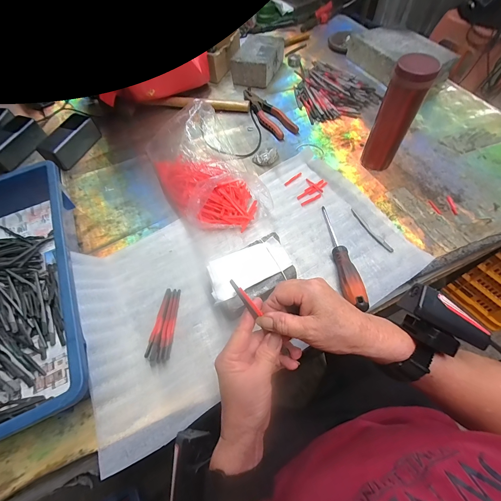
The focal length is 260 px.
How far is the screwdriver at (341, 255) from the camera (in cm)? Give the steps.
Opposite edges: (322, 206), (364, 312)
True size across the view ≈ 18.4 cm
Size in the image = √((364 − 322)² + (312 − 206)²) = 114 px
Distance from the camera = focal length × true size / size in the image = 260 × 18.4 / 114 = 42.0 cm
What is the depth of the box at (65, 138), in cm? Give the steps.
Opposite edges: (46, 160), (90, 117)
True size across the view ≈ 13.7 cm
Size in the image = √((90 − 46)² + (160 − 117)²) = 62 px
Distance from the camera = focal length × true size / size in the image = 260 × 13.7 / 62 = 57.5 cm
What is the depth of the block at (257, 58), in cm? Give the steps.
Opposite edges: (230, 61), (283, 61)
True size across the view ≈ 14.5 cm
Size in the image = 283 − 230 = 53 px
Distance from the camera = focal length × true size / size in the image = 260 × 14.5 / 53 = 71.1 cm
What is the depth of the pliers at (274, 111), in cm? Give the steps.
Opposite edges: (245, 89), (296, 134)
True size across the view ≈ 16.7 cm
Size in the image = √((296 − 245)² + (134 − 89)²) = 68 px
Distance from the camera = focal length × true size / size in the image = 260 × 16.7 / 68 = 63.9 cm
